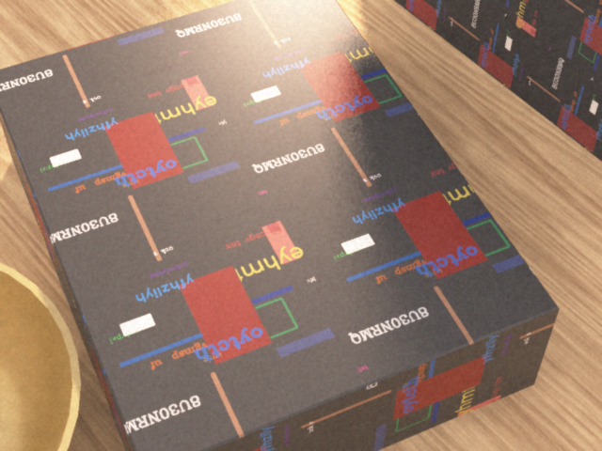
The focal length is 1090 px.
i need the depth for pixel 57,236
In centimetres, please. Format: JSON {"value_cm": 43.0}
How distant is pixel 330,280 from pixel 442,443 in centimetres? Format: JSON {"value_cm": 8.3}
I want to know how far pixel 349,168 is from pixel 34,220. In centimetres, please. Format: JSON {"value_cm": 15.7}
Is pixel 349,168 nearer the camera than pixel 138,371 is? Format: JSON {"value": false}
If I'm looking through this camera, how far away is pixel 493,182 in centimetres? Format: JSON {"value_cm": 52.4}
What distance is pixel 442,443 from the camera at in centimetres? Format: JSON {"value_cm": 43.8}
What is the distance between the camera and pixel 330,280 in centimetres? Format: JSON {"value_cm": 41.7}
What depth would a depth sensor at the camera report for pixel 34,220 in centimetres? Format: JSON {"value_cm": 50.9}
